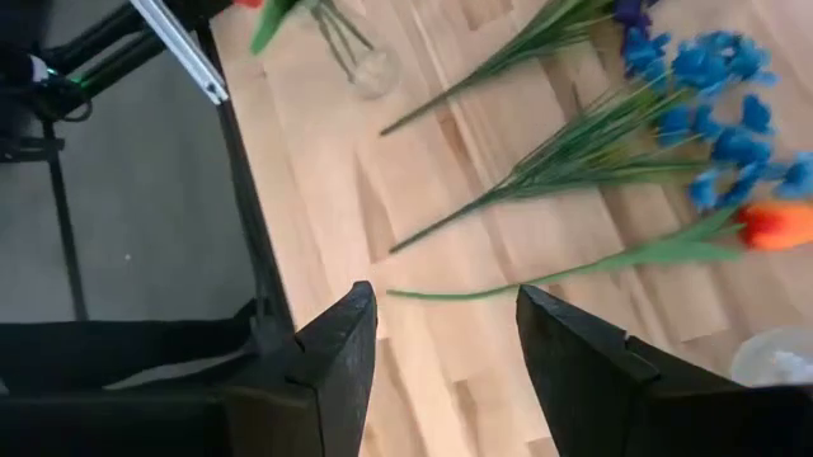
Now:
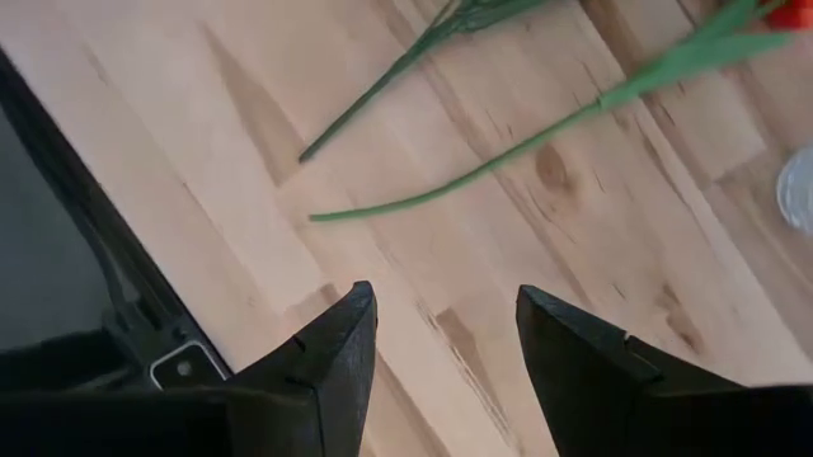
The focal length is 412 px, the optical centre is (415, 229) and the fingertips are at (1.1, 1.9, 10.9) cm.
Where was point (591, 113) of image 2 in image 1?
[595, 269]
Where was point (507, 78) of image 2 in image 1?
[538, 231]
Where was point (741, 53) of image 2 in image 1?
[710, 257]
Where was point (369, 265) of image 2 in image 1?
[416, 335]
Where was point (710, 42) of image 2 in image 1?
[688, 243]
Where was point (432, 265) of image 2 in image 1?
[459, 346]
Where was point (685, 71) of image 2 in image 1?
[665, 259]
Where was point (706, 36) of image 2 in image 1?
[684, 238]
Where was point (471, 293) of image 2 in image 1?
[482, 374]
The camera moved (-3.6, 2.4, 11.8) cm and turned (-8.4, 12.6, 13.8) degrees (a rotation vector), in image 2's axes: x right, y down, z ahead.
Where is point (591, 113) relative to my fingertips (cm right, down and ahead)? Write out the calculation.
In image 1: (595, 269)
Lens distortion: small
Without the rotation = (595, 269) rotated by (8.4, -12.6, -13.8) degrees = (493, 177)
Parallax in x = 493 - 591 = -98 px
Pixels from centre = 493 - 415 = 78 px
Depth = (focal length × move right - pixels from centre × move ahead) / parallax = (412 × (-3.6) - 78 × 11.8) / (-98) = (-1483.2 - 920.4) / (-98) = -2403.6 / (-98) = 24.5 cm
Right of the camera ≈ 10.6 cm
Down from the camera ≈ -7.0 cm
From the fingertips = (right, down, depth) - fingertips = (10.6, -7.0, 24.5) - (1.1, 1.9, 10.9) = (9.5, -8.9, 13.6) cm
Is that point where the fingertips would close? no
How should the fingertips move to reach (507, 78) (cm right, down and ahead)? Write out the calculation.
In image 1: (538, 231)
Lens distortion: small
Without the rotation = (538, 231) rotated by (8.4, -12.6, -13.8) degrees = (436, 154)
Parallax in y = 154 - 78 = 76 px
Pixels from centre = 154 - 229 = -75 px
Depth = (focal length × move down - pixels from centre × move ahead) / parallax = (412 × 2.4 - (-75) × 11.8) / 76 = (988.8 - (-885)) / 76 = 1873.8 / 76 = 24.7 cm
Right of the camera = (x - centre x) × depth / focal length = (507 - 415) × 24.7 / 412 = 5.5 cm
Down from the camera = (y - centre y) × depth / focal length = (78 - 229) × 24.7 / 412 = -9.1 cm
From the fingertips = (right, down, depth) - fingertips = (5.5, -9.1, 24.7) - (1.1, 1.9, 10.9) = (4.4, -11.0, 13.8) cm
Is that point where the fingertips would close? no
